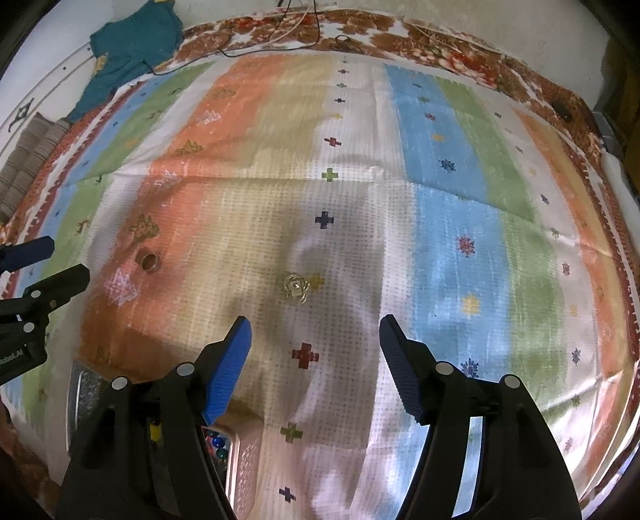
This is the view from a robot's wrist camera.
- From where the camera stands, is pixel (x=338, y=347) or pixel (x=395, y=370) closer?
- pixel (x=395, y=370)
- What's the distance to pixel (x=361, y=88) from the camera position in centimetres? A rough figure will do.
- 33 centimetres
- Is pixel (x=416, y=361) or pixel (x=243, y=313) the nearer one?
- pixel (x=416, y=361)
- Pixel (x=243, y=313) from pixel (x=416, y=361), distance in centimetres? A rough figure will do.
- 14 centimetres
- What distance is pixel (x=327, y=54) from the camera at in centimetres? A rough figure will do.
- 40 centimetres
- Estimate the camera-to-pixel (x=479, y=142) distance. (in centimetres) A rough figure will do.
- 29 centimetres
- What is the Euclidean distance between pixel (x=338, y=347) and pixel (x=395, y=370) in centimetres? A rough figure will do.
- 8 centimetres
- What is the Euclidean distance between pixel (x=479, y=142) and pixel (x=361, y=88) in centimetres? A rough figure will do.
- 21 centimetres
